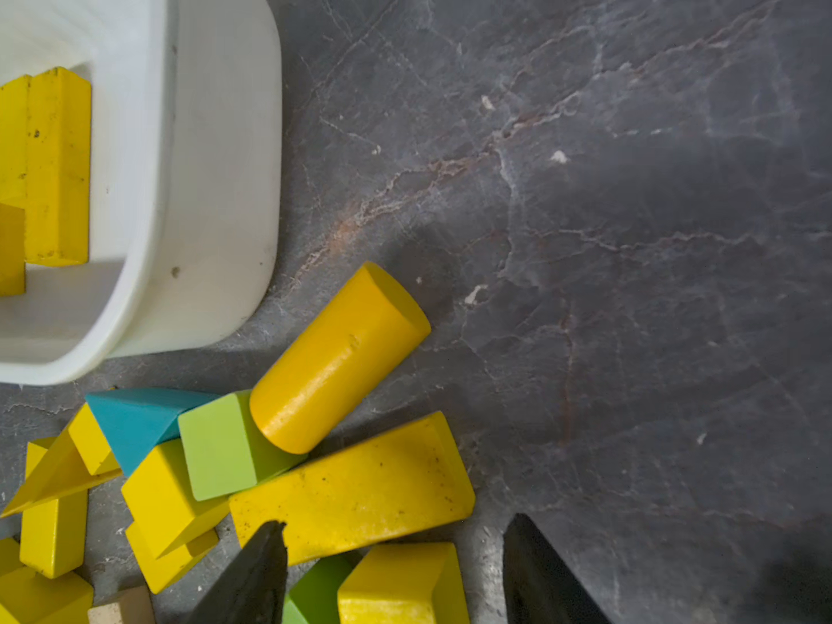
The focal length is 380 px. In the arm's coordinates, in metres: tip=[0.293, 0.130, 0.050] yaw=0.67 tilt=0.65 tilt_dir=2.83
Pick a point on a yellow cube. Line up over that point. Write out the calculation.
Yellow cube: pixel (402, 613)
Where the gripper would land: (423, 513)
Error right in the image ≈ -0.001 m
Error up in the image ≈ -0.021 m
Image right, in the arm's axes = (cos(yaw), sin(yaw)) = (cos(0.67), sin(0.67)) = (0.784, 0.621)
Image up, in the arm's axes = (-sin(yaw), cos(yaw)) = (-0.621, 0.784)
Move = error right × image right + error up × image up = -0.001 × (0.784, 0.621) + (-0.021) × (-0.621, 0.784) = (0.012, -0.017) m
Target = tip + move = (0.293, 0.130) + (0.012, -0.017) = (0.305, 0.113) m
Distance to move = √(0.012² + (-0.017)²) = 0.021 m
Lined up already (within 0.02 m)? 0.021 ≥ 0.02, so no
